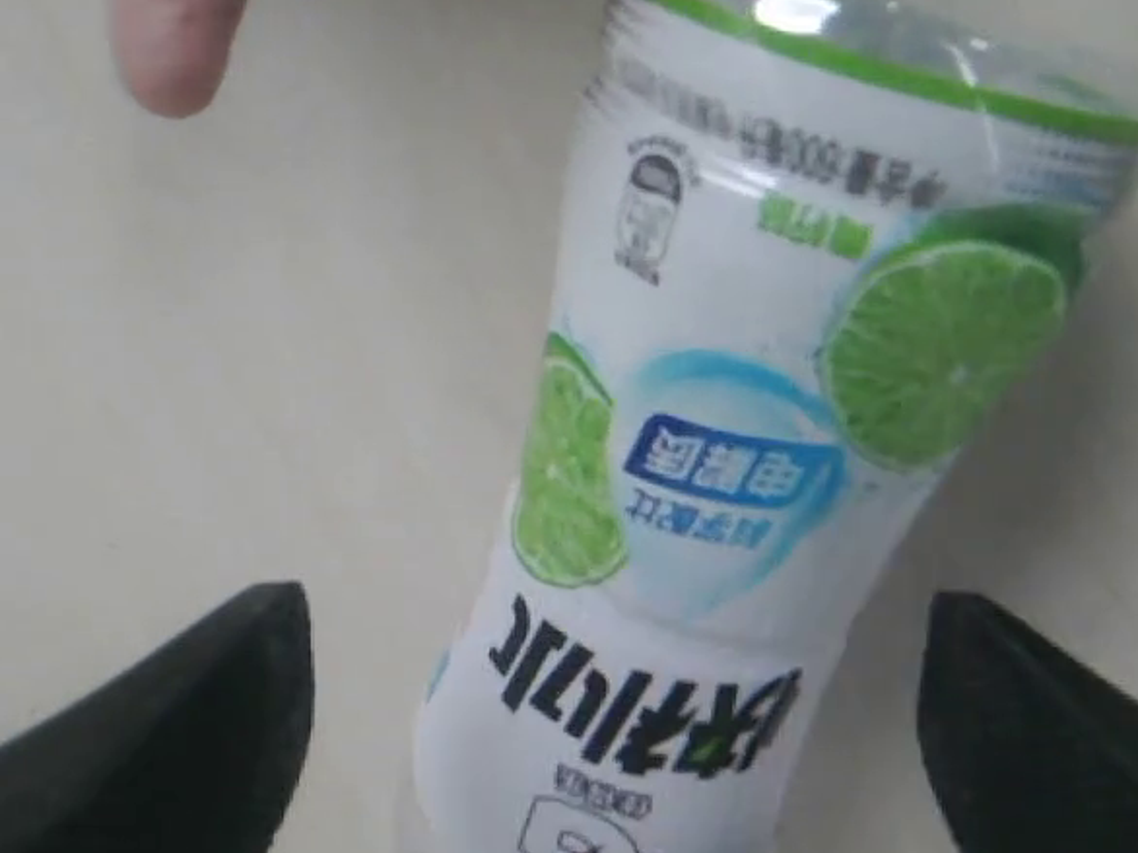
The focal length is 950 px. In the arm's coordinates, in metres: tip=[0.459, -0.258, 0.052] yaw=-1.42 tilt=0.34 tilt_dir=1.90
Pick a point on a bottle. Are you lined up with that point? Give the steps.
Bottle: at (738, 467)
Going straight down, the gripper lands at: (657, 605)
Error right in the image ≈ 0.011 m
Error up in the image ≈ 0.024 m
Image right, in the arm's axes = (cos(yaw), sin(yaw)) = (cos(-1.42), sin(-1.42)) = (0.150, -0.989)
Image up, in the arm's axes = (-sin(yaw), cos(yaw)) = (0.989, 0.150)
Move = error right × image right + error up × image up = 0.011 × (0.150, -0.989) + 0.024 × (0.989, 0.150) = (0.025, -0.007) m
New position = tip + move = (0.459, -0.258) + (0.025, -0.007) = (0.484, -0.265) m
Distance to move = √(0.025² + (-0.007)²) = 0.026 m
Lined up (within 0.02 m)? 0.026 ≥ 0.02, so no
